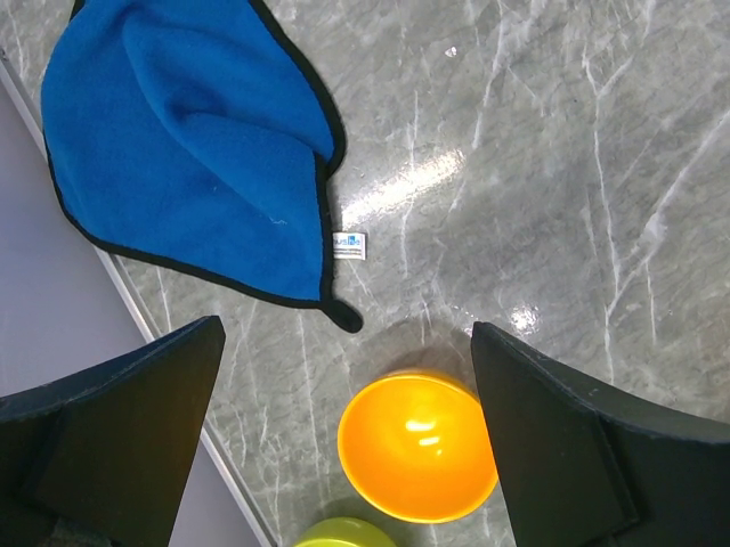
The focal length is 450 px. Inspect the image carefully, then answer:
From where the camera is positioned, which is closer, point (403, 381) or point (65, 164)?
point (403, 381)

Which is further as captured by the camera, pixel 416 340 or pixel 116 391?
pixel 416 340

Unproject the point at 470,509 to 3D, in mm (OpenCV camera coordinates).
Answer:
(72, 158, 300)

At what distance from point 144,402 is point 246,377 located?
0.30m

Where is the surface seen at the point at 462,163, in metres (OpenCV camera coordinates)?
(0.070, -0.080, 0.315)

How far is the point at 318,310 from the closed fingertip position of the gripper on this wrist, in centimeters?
21.5

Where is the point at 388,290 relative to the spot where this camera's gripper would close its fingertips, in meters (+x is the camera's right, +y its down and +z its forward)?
(0.025, -0.007, 0.196)

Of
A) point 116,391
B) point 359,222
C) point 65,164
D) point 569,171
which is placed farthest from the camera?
point 65,164

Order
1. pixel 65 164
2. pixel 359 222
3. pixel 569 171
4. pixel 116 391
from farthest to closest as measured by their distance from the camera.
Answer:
pixel 65 164, pixel 359 222, pixel 569 171, pixel 116 391

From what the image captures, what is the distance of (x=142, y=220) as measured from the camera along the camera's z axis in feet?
1.24

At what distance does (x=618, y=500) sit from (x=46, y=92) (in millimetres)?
455

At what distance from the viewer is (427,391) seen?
332 mm

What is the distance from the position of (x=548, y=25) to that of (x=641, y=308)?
0.20 metres

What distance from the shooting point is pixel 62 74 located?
1.156 ft

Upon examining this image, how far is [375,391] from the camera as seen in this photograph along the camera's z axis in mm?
314

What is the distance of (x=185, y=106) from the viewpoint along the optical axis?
0.32 m

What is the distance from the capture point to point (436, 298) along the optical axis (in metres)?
0.34

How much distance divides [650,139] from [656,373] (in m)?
0.16

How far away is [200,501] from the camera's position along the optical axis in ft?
1.38

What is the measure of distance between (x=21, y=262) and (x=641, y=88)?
48.4cm

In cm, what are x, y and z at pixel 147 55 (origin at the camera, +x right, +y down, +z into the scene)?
(-15.3, -15.7, 31.3)

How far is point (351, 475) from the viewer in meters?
0.32

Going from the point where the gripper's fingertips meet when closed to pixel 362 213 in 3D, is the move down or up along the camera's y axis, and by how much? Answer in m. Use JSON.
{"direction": "up", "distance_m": 0.065}

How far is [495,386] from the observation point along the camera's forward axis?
0.12 m

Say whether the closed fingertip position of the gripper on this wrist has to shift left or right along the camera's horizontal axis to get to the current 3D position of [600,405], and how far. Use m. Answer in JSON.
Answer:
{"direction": "right", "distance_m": 0.048}

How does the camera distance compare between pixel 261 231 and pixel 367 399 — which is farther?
pixel 261 231

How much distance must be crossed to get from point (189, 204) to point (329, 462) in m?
0.25
